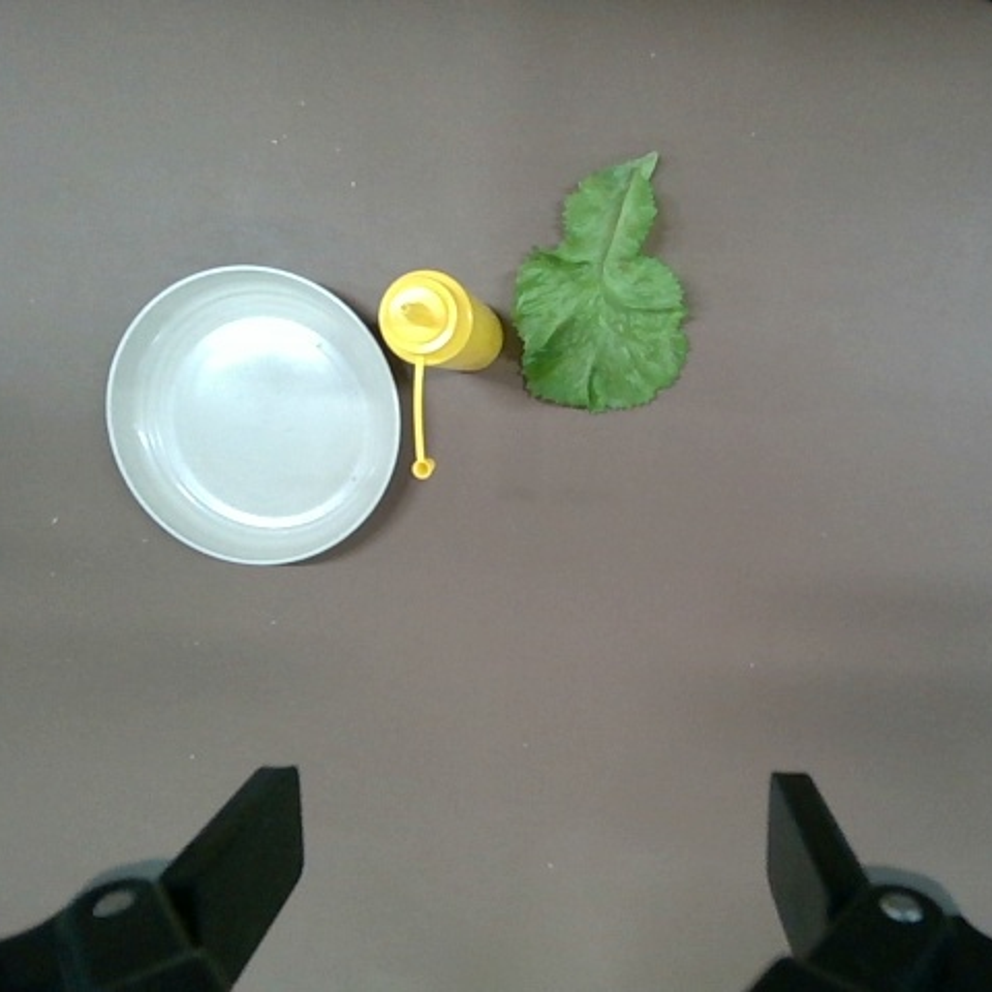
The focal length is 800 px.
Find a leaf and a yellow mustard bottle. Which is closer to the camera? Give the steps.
Leaf: pixel (600, 308), depth ~ 52.9 cm
Yellow mustard bottle: pixel (435, 325), depth ~ 39.4 cm
Comparison: 39.4 < 52.9
Closer to the camera: yellow mustard bottle
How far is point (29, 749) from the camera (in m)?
0.594
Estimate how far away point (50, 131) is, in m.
0.533
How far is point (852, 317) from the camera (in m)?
0.537
